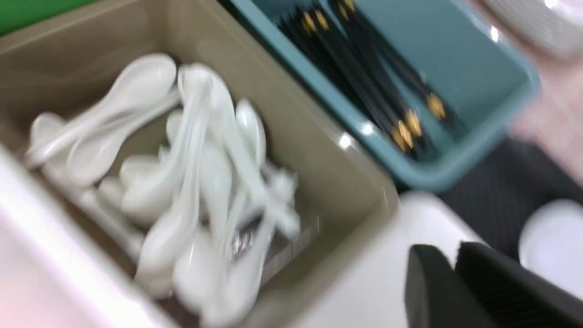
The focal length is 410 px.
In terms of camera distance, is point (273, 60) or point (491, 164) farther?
point (491, 164)

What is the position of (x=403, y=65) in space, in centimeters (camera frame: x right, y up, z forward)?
(13.1, 12.4, 49.4)

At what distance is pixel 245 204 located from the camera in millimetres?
369

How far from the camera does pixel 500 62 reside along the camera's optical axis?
44.0cm

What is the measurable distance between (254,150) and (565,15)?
47.0 cm

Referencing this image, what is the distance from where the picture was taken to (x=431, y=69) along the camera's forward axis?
50.1cm

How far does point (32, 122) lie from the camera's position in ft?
1.203

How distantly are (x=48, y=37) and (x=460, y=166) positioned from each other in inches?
14.08

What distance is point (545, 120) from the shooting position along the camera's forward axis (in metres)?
0.509

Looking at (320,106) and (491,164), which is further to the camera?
(491,164)

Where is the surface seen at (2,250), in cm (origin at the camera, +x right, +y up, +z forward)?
(-23.7, -6.6, 33.5)

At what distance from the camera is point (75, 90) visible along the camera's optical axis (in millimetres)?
387

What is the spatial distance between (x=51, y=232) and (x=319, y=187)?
225 mm

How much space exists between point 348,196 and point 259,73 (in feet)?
0.445

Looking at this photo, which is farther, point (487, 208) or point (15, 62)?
point (487, 208)

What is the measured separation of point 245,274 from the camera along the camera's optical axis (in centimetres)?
34.1

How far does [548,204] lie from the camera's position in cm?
47.1

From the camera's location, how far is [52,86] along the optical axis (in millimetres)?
369

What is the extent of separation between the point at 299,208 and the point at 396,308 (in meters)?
0.131

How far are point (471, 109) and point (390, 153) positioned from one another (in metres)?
0.189

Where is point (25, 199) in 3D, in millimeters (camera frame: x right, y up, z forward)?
(-141, -16, 218)
